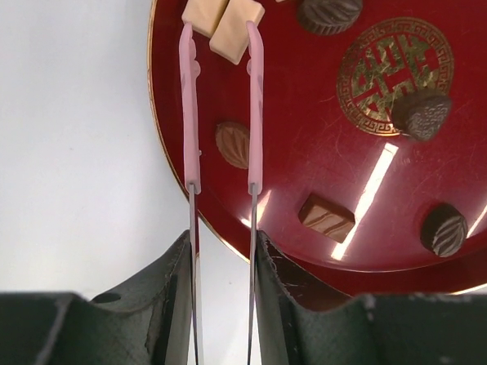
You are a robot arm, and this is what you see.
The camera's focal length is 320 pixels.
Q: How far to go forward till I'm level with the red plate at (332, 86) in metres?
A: 0.102
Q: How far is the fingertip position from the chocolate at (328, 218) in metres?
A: 0.096
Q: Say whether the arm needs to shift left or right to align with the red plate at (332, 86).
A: right
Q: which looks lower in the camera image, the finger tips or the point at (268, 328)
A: the point at (268, 328)
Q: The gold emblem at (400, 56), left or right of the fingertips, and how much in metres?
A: right 0.108
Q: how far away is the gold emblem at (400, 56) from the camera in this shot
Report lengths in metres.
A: 0.193
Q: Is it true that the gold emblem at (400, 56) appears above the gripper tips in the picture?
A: yes
